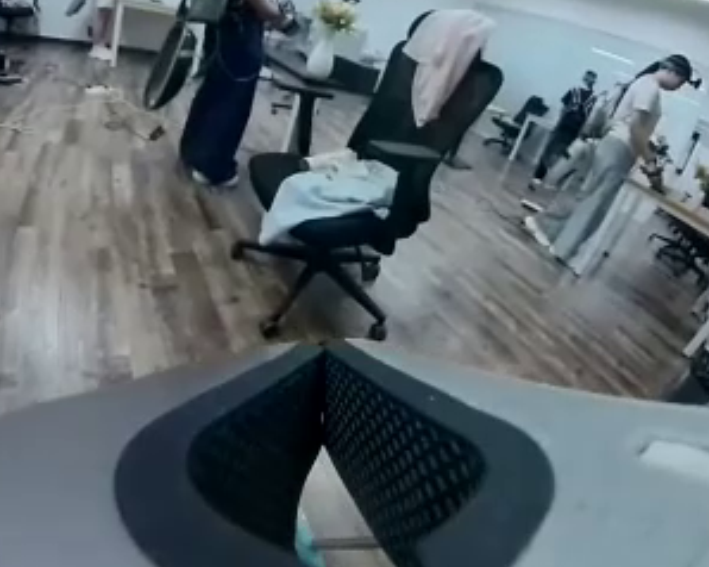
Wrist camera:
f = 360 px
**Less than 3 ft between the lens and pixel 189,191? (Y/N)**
N

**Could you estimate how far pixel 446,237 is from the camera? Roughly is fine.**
7 ft, roughly.

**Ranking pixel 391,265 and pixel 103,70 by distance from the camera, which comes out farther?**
Pixel 103,70 lies farther out.

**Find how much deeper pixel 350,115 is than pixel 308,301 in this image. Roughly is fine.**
Approximately 8 ft.

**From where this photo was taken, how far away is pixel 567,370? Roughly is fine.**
It's 5 ft away.

